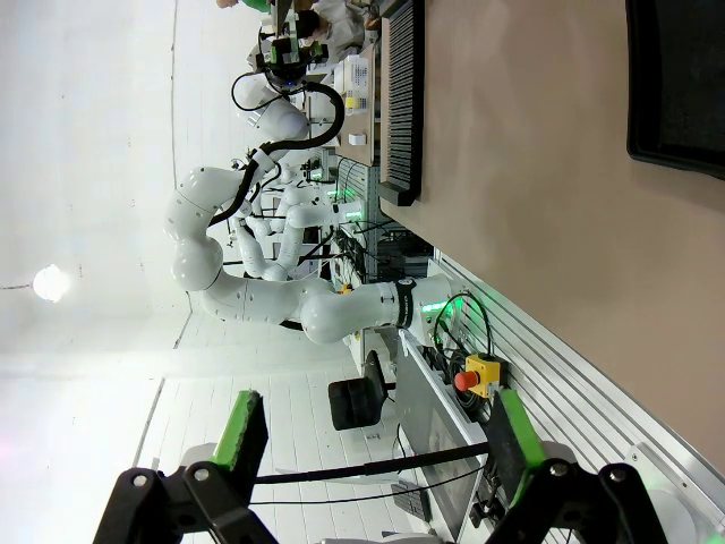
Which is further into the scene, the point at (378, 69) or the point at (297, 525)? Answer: the point at (297, 525)
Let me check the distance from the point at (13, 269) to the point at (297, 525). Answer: around 5.35 meters
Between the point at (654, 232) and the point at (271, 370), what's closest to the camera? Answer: the point at (654, 232)
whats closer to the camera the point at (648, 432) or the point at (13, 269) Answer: the point at (648, 432)
